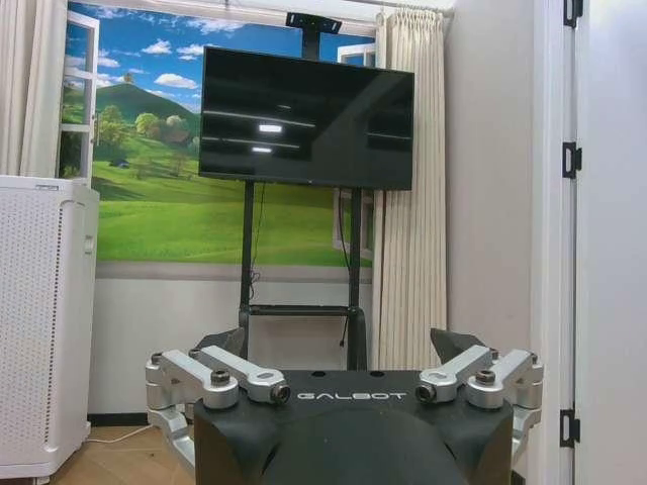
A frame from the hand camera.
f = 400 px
the television at (x=305, y=119) camera depth (m) = 1.7
pixel (x=374, y=124) camera range (m) = 1.8
range to pixel (x=199, y=58) (m) = 1.9
depth to pixel (x=414, y=88) (m) = 2.0
depth of pixel (x=55, y=375) (m) = 1.3
